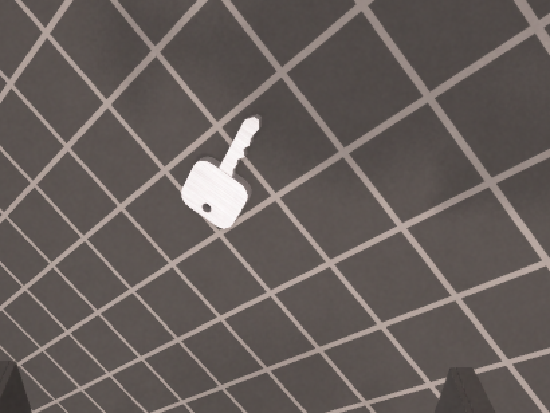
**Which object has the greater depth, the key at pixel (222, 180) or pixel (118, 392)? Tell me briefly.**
Comparing pixel (118, 392) and the key at pixel (222, 180), the more distant object is pixel (118, 392).

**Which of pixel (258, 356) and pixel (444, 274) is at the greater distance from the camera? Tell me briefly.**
When pixel (258, 356) and pixel (444, 274) are compared by camera distance, the farther is pixel (258, 356).

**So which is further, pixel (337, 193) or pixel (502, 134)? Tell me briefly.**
Depth comparison of pixel (337, 193) and pixel (502, 134): the farther is pixel (337, 193).

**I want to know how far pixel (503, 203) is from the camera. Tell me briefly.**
Relative to the camera, pixel (503, 203) sits at a depth of 17.2 cm.

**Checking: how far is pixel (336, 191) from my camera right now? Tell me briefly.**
Relative to the camera, pixel (336, 191) sits at a depth of 19.2 cm.

